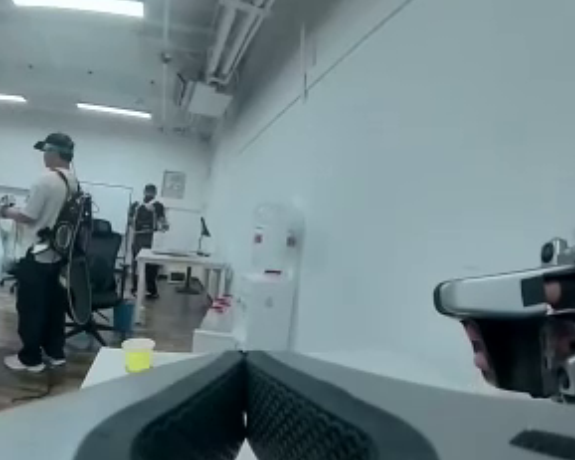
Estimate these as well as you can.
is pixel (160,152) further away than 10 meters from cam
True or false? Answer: false
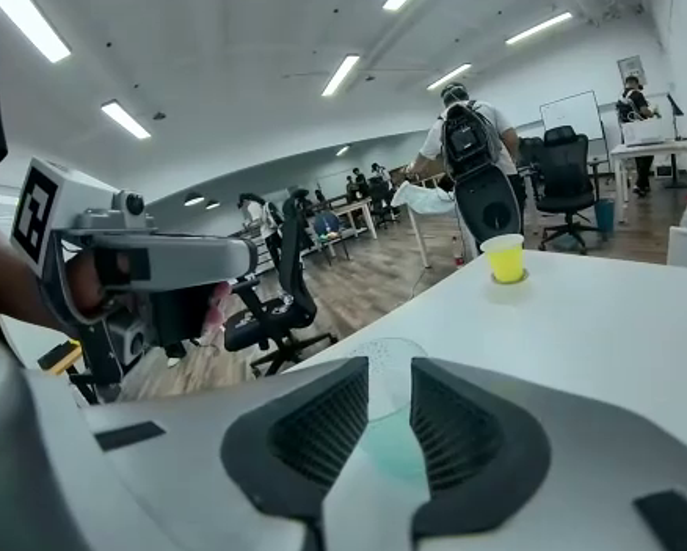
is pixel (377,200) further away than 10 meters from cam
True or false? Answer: false
